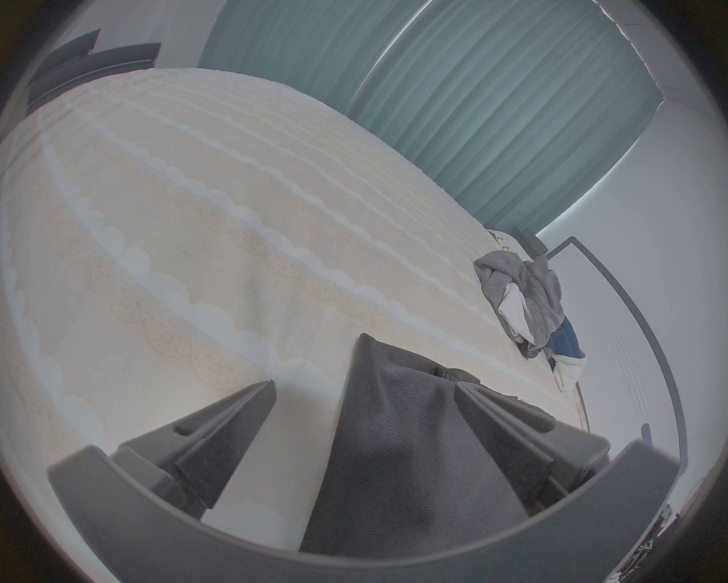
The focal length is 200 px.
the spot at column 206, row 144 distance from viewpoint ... 14.5 cm.
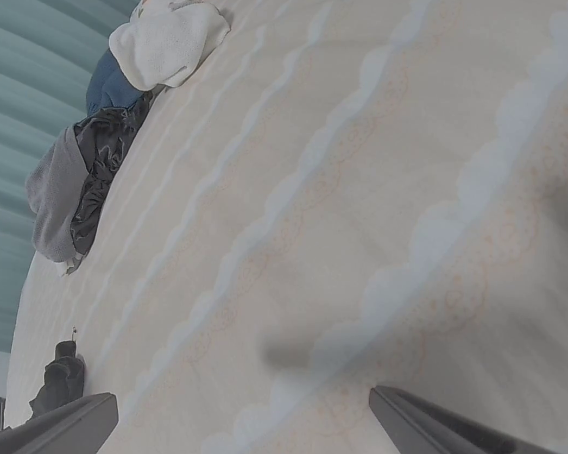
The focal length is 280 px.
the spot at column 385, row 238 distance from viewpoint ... 11.0 cm.
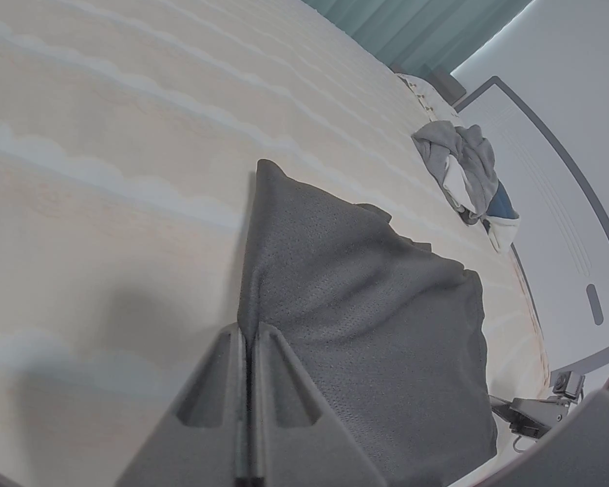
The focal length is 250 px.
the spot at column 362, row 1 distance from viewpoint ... 101.1 cm.
